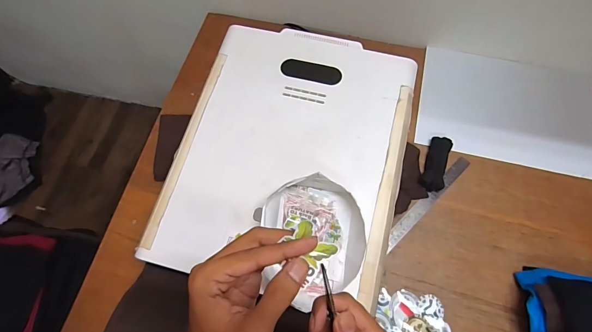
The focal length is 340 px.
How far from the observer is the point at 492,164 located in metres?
0.774

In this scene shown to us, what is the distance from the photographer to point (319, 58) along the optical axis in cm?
68.4

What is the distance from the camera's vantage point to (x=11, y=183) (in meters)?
1.619

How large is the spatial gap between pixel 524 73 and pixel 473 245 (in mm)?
500

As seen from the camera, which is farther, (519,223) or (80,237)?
(80,237)

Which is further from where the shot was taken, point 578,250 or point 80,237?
point 80,237

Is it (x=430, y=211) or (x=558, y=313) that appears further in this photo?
(x=430, y=211)

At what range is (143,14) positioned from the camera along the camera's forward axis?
1777 millimetres

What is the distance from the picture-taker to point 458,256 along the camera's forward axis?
0.703 metres

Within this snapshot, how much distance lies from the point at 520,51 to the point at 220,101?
0.788 m

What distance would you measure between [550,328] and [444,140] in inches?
15.74

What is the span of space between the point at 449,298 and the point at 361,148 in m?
0.358

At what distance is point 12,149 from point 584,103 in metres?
2.267

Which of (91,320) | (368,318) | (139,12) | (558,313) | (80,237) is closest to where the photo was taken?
(368,318)

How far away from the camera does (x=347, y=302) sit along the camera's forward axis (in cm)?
28.9

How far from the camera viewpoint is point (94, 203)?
156.1 cm

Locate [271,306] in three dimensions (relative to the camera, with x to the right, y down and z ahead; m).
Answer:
(-0.017, 0.100, 0.240)

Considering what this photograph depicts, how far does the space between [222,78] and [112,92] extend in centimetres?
150.5

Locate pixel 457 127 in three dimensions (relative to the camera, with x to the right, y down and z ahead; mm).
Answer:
(474, -115, 991)

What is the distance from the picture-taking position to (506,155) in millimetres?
916

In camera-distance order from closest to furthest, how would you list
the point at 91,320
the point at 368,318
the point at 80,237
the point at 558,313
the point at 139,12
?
the point at 368,318 → the point at 558,313 → the point at 91,320 → the point at 80,237 → the point at 139,12

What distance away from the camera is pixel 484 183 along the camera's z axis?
762mm

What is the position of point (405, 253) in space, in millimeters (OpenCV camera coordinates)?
(231, 185, 708)
